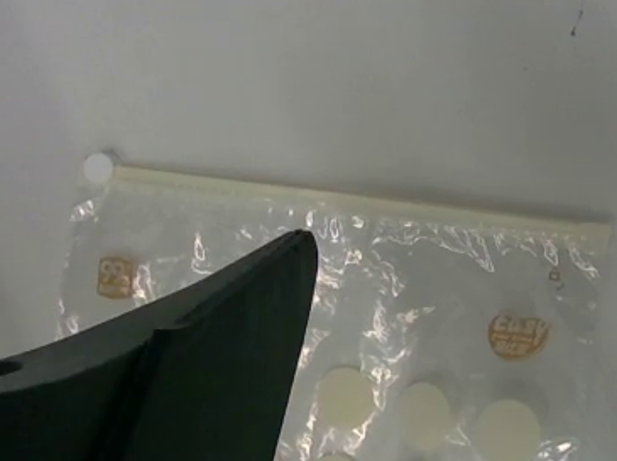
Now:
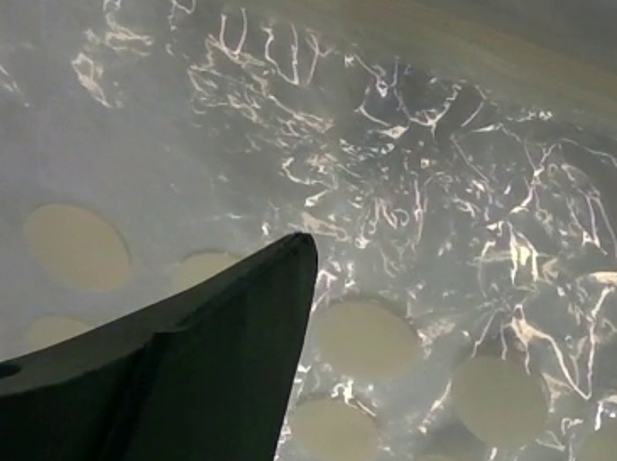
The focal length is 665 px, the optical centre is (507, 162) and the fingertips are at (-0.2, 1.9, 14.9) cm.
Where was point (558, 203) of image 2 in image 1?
[423, 271]
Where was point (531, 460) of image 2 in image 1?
[451, 459]
